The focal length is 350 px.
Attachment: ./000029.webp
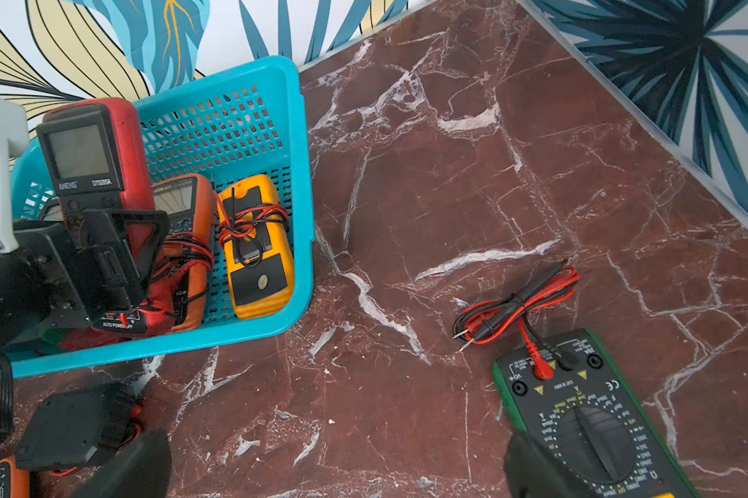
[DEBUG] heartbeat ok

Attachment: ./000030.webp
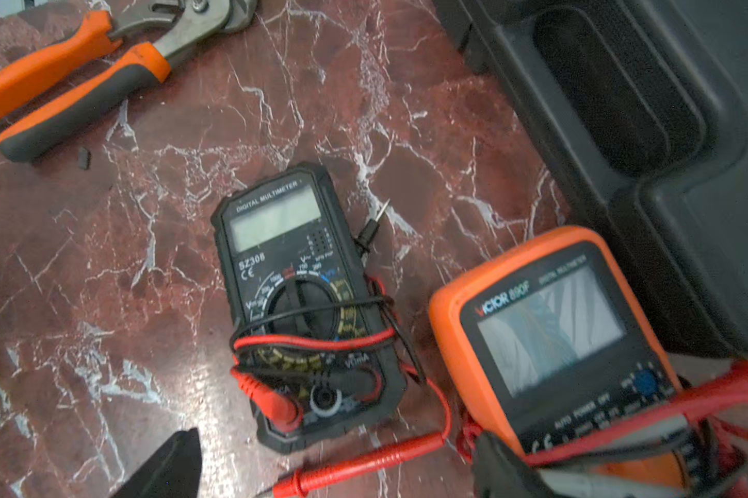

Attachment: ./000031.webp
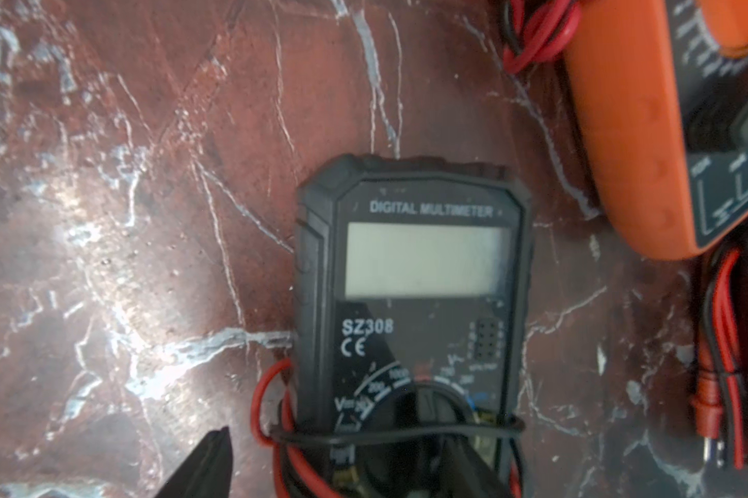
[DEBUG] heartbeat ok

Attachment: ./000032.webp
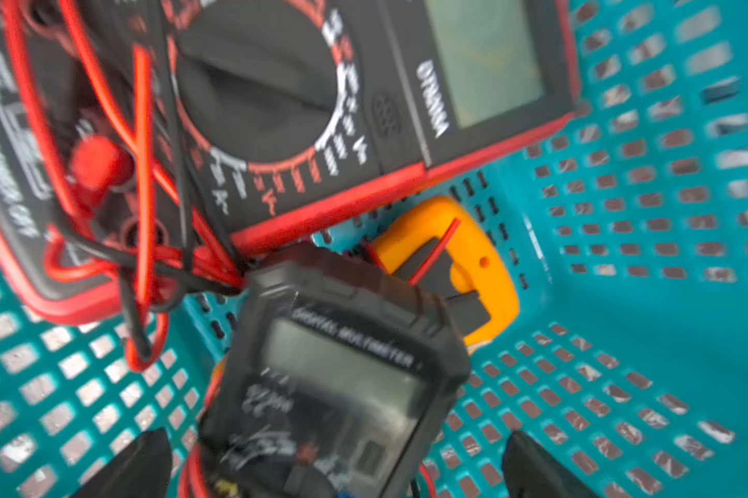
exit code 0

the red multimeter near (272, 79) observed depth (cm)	9.4
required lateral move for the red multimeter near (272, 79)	left
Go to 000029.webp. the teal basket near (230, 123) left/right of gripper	left
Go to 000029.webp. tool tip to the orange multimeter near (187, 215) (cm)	33.9
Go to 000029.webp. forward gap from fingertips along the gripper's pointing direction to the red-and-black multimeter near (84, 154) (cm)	21.3
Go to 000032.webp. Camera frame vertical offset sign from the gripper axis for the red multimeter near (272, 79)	up
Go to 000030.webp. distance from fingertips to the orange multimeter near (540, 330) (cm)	10.1
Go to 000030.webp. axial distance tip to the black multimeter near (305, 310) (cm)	6.1
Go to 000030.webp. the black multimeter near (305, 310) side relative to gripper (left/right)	left
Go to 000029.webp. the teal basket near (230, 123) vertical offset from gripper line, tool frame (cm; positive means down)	-3.2
